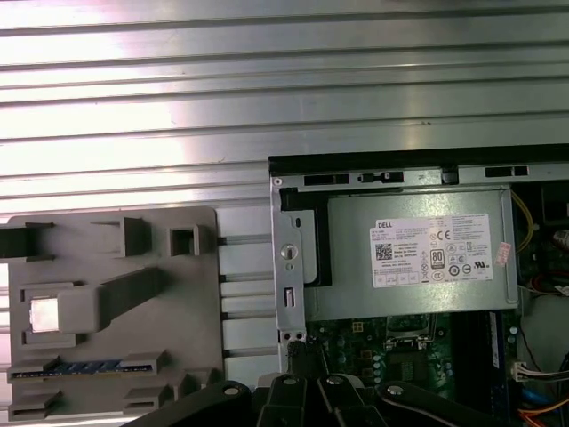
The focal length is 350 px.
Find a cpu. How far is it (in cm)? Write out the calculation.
Position in the image: (44, 315)
Endpoints: (43, 298), (44, 332)
Apparent size = sqrt((44 - 43)**2 + (332 - 298)**2) = 34 px
Physical size ~ 3.4 cm
Distance = focal length * physical size / apparent size = 350 * 3.4 / 34 = 35.0 cm
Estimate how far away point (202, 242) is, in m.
0.343
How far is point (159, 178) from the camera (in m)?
0.378
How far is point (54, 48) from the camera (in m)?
0.381
